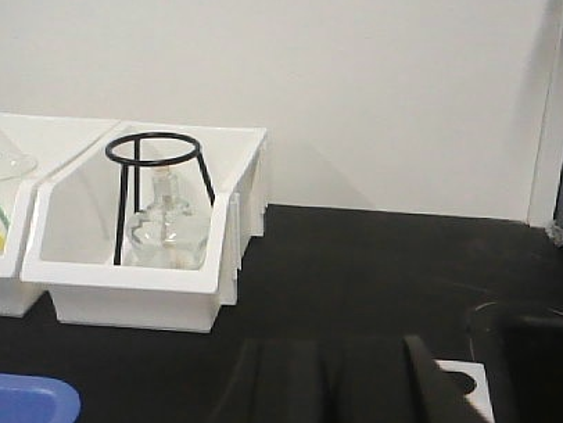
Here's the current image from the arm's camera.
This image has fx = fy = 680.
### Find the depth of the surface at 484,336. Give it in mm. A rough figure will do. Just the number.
565

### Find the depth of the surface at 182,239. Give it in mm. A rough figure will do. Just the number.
631

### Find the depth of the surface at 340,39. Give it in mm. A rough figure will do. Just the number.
721

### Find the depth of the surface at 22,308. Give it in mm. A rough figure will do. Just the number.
596

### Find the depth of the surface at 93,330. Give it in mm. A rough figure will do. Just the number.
580

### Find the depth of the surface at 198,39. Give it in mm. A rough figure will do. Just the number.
749

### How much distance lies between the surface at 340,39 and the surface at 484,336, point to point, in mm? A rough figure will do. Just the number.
343

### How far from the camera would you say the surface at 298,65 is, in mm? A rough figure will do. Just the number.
740

